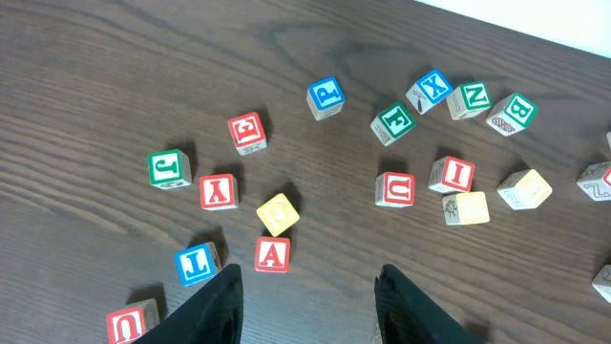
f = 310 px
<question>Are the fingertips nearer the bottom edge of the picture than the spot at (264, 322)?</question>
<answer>No.</answer>
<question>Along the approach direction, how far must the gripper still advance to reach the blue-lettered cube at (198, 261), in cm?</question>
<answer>The blue-lettered cube at (198, 261): 14.1 cm.</answer>
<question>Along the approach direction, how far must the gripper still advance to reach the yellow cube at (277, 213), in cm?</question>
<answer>The yellow cube at (277, 213): 17.1 cm.</answer>
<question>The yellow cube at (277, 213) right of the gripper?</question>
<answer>No</answer>
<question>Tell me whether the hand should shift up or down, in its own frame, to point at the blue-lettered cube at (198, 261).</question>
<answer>The gripper should go down.</answer>
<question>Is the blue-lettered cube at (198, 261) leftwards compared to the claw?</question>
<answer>Yes</answer>
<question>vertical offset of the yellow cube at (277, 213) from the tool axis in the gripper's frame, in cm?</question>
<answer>Go 8.9 cm down.</answer>
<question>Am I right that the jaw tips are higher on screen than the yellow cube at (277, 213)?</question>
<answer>No.</answer>
